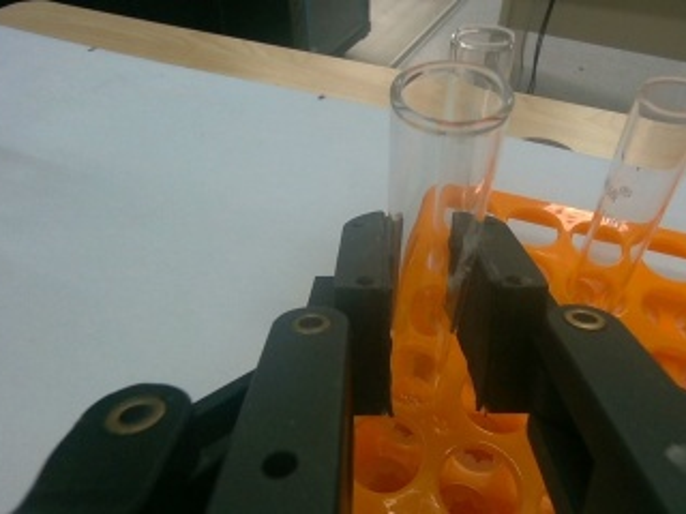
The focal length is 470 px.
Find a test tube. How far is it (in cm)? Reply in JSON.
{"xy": [676, 101], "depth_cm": 9.1}
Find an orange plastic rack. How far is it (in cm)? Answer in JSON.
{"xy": [442, 457], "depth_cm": 10.7}
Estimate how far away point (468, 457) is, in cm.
10.9
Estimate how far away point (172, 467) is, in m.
0.053
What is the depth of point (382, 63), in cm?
188.3
